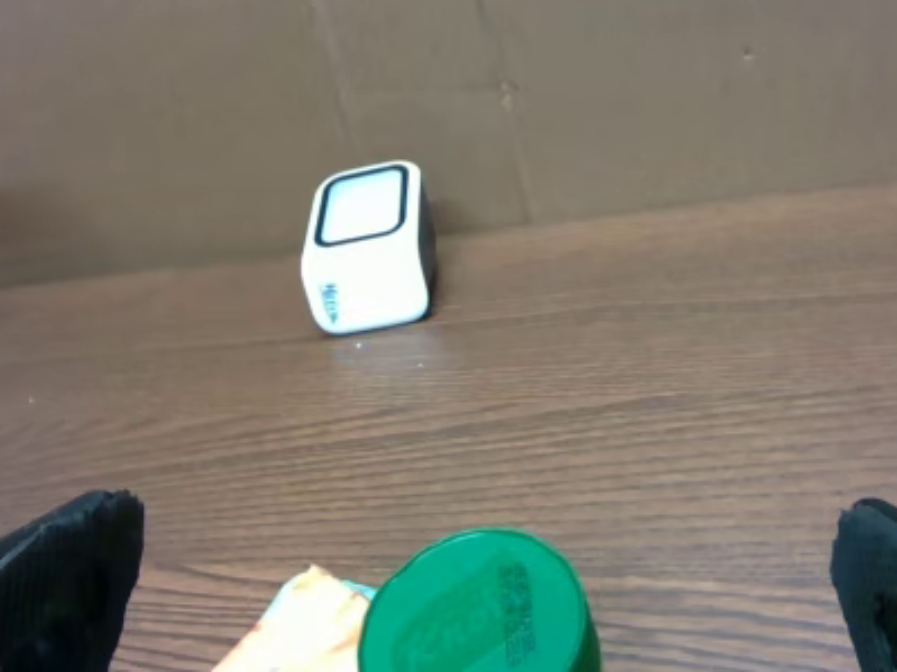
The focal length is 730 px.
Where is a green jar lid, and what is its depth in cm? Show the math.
Position in the image: (479, 607)
Edge pixels: (374, 601), (585, 601)
Size in the image = 585 − 374 = 211 px
Actual size ≈ 6.2 cm
Distance = focal length × actual size ÷ size in the image = 730 × 6.2 ÷ 211 = 21.5 cm
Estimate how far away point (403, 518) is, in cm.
35.9
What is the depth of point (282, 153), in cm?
68.7
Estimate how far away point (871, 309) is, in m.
0.421
